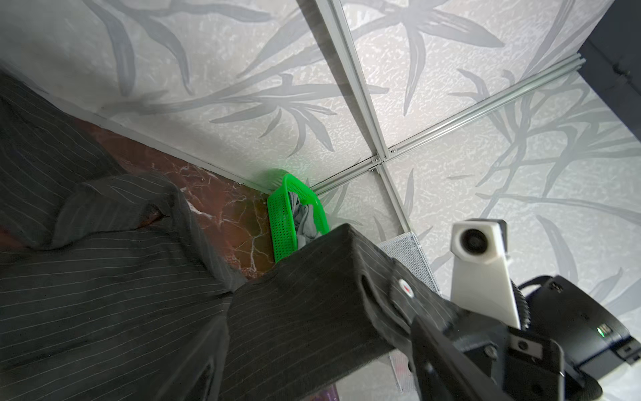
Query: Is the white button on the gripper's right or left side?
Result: Right
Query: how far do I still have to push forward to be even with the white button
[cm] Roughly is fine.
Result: 5 centimeters
